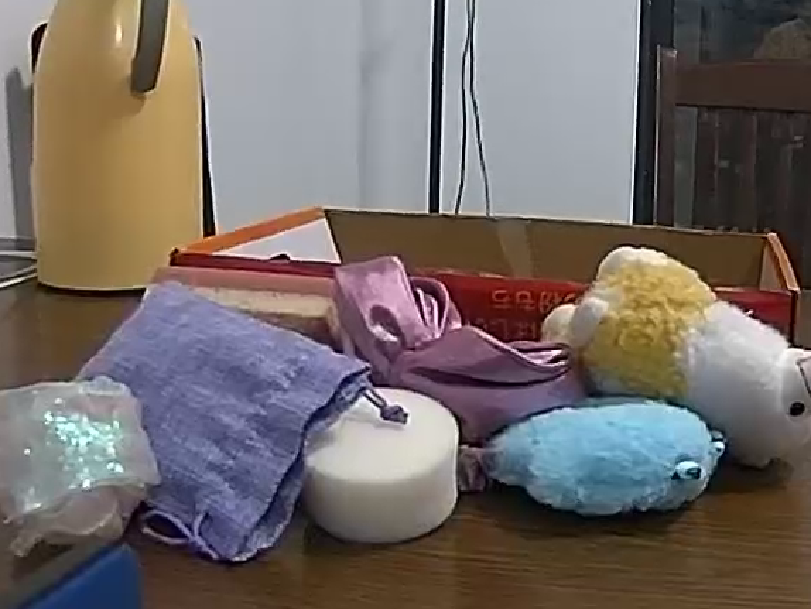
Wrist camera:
If you counted objects on each side of the photo's vertical midline, which side's count, right or left, would leave out the blue plush? Answer: left
Bucketing x into two bins where bin 0 is the right half, which does the blue plush fall in, column 1 or column 0? Answer: column 0
